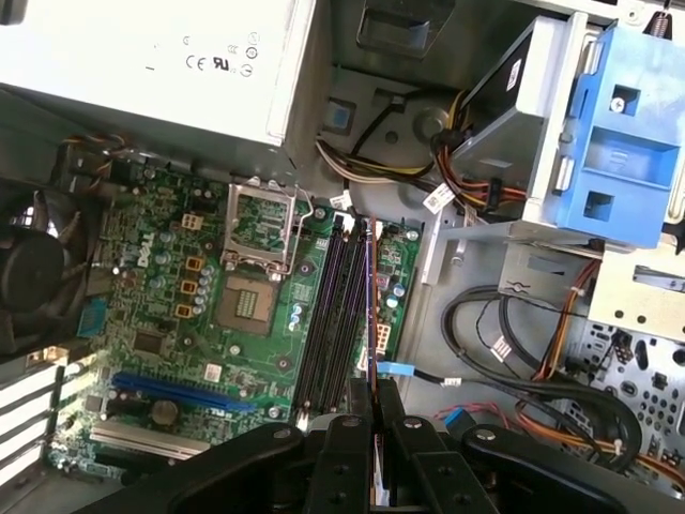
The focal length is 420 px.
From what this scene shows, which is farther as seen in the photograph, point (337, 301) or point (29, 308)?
point (337, 301)

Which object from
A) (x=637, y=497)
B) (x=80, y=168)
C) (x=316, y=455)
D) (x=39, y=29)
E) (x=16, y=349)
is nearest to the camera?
(x=637, y=497)

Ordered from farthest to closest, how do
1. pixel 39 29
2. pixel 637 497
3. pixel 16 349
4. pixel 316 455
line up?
pixel 16 349 → pixel 39 29 → pixel 316 455 → pixel 637 497

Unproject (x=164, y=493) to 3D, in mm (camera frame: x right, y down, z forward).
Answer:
(-35, 46, 83)

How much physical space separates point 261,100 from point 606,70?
14.0cm

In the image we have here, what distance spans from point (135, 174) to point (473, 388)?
0.31m

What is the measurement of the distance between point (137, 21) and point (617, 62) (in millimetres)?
196

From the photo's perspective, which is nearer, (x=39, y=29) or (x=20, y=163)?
(x=39, y=29)

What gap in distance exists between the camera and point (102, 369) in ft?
1.06

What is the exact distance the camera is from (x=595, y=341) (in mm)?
324

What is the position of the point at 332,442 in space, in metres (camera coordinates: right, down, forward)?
(-0.003, 0.043, 0.101)

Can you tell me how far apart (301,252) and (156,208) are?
0.11 m

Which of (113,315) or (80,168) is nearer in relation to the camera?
(80,168)

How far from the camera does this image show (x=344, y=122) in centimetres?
32.6

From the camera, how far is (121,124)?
21.1cm

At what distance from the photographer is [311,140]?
0.909ft

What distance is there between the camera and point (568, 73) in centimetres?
17.2

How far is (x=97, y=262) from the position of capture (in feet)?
1.04

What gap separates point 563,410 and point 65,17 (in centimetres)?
41.1

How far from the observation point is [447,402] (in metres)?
0.34

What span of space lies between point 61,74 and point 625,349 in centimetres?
36.4

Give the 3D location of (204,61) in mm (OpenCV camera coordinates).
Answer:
(-58, -84, 176)

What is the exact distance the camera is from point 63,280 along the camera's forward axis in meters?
0.25
